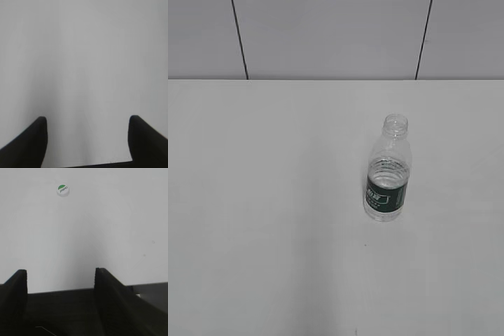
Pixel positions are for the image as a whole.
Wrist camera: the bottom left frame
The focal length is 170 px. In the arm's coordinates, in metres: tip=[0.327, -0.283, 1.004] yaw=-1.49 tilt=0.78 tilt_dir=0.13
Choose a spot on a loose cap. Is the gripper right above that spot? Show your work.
Loose cap: at (62, 190)
Going straight down, the gripper lands at: (65, 299)
Error right in the picture ~ 0.000 m
Error up in the picture ~ 0.256 m
Picture right, in the arm's axes = (cos(yaw), sin(yaw)) = (cos(-1.49), sin(-1.49)) = (0.081, -0.997)
Picture up, in the arm's axes = (-sin(yaw), cos(yaw)) = (0.997, 0.081)
Move = error right * picture right + error up * picture up = 0.000 * (0.081, -0.997) + 0.256 * (0.997, 0.081) = (0.255, 0.021) m
Target = tip + move = (0.327, -0.283) + (0.255, 0.021) = (0.582, -0.262) m
Distance to move = sqrt(0.255**2 + 0.021**2) = 0.256 m
Lined up (within 0.02 m)? 0.256 >= 0.02, so no
